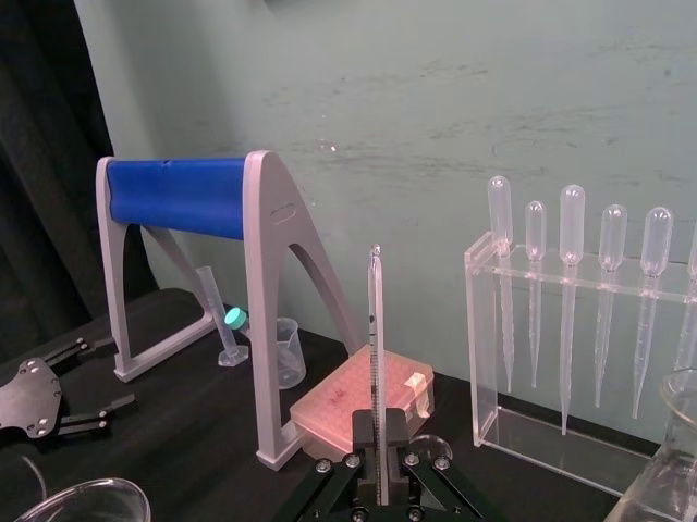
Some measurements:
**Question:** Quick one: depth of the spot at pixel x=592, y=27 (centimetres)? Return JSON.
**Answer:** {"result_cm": 47.1}

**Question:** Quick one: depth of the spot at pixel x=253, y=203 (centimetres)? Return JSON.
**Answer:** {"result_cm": 33.9}

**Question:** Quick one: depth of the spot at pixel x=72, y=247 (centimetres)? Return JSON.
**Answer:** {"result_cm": 84.1}

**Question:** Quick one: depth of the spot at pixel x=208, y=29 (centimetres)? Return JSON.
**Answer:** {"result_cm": 84.9}

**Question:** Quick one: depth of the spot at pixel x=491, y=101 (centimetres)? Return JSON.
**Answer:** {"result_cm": 57.2}

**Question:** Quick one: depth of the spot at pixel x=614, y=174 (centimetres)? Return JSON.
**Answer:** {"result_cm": 51.5}

